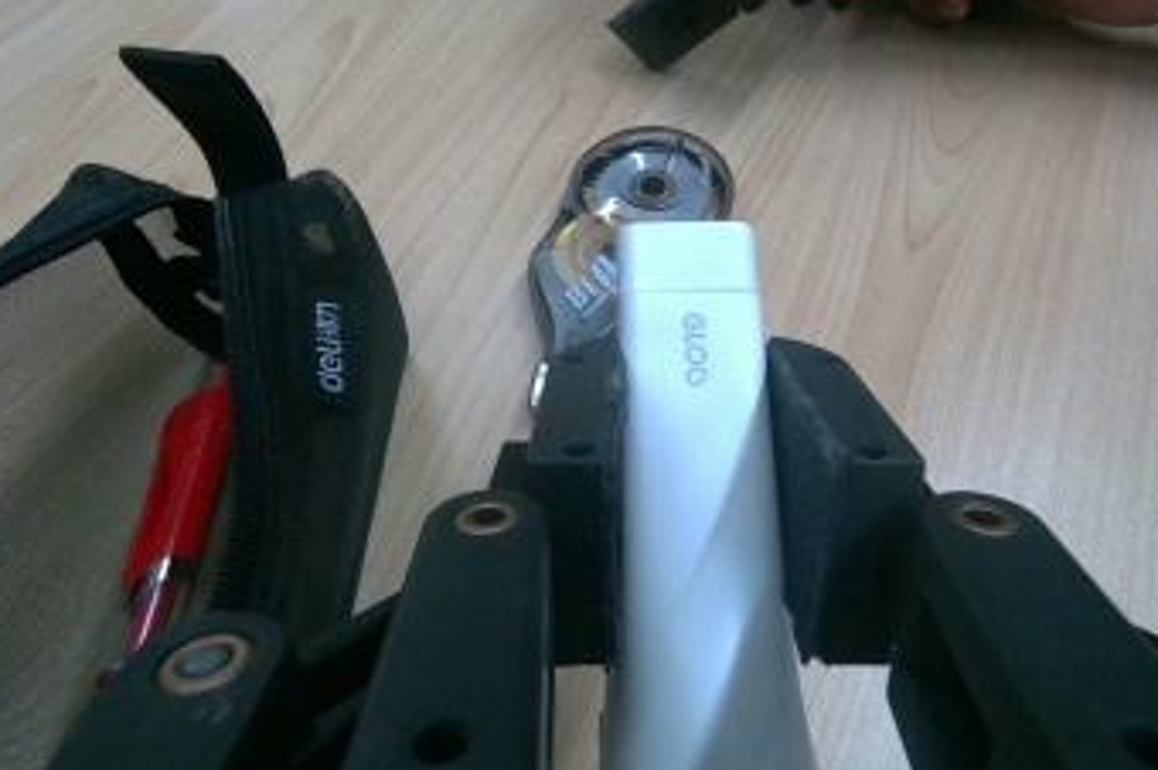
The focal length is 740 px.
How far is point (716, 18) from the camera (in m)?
0.245
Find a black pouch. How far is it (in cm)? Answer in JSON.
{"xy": [52, 359], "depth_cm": 20.3}
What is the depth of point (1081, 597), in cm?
6.1
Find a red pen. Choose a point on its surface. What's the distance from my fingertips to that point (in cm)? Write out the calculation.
Where the fingertips would meet: at (686, 428), depth ≈ 11.4 cm
Red pen: at (189, 471), depth ≈ 17.7 cm
Forward = object depth - fingertip depth = 17.7 - 11.4 = 6.3 cm
Right of the fingertips ≈ -11.4 cm
Down from the fingertips ≈ 1.5 cm
Distance = √(forward² + right² + down²) = √(6.3² + (-11.4)² + 1.5²) = 13.1 cm
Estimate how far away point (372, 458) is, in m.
0.141
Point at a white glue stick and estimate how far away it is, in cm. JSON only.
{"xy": [706, 727], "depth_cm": 8.4}
